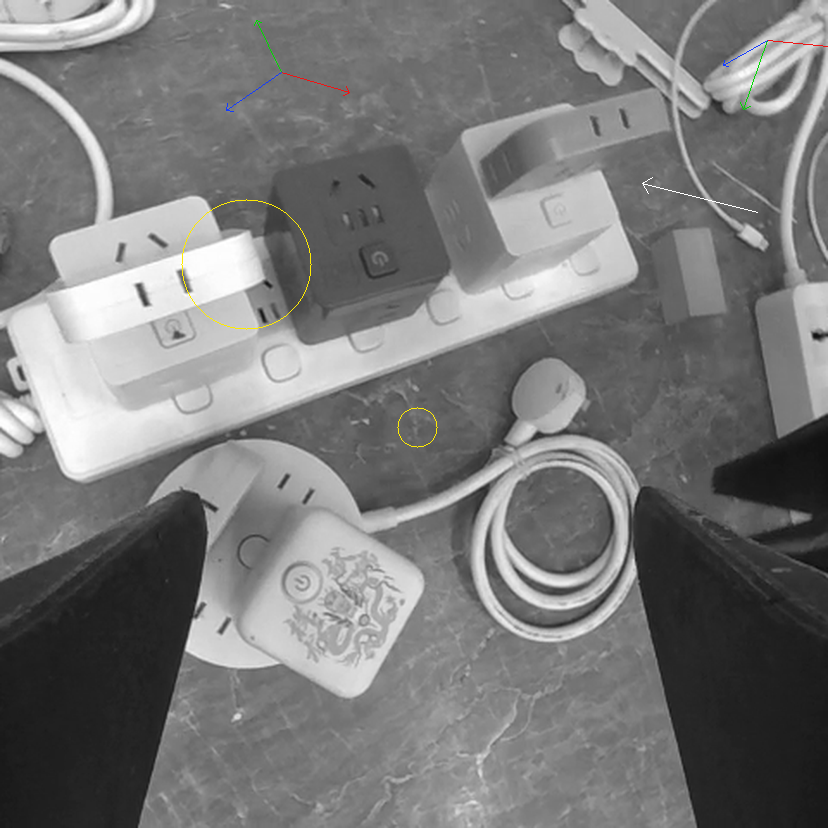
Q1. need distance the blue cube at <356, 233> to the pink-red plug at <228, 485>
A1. Around 4.3 inches.

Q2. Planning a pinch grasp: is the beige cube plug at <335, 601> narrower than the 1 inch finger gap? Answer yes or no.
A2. no

